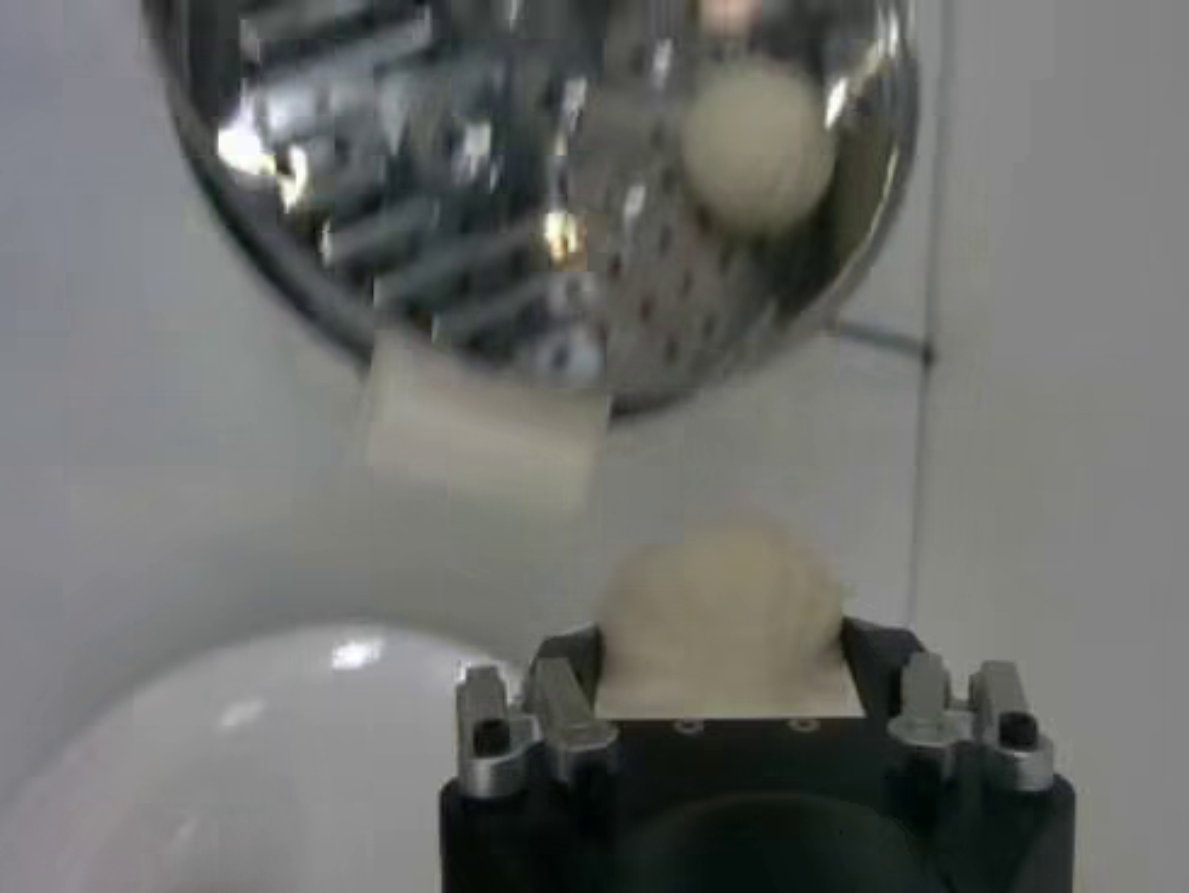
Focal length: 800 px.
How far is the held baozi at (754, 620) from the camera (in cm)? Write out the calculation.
Real size ~ 6.8 cm
Edges: (601, 624), (841, 619)
Apparent size = sqrt((841 - 601)**2 + (624 - 619)**2) = 240 px
Depth = focal length * real size / apparent size = 800 * 6.8 / 240 = 22.7 cm
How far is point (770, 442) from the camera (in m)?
0.556
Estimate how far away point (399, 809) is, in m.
0.439
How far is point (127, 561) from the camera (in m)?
0.407
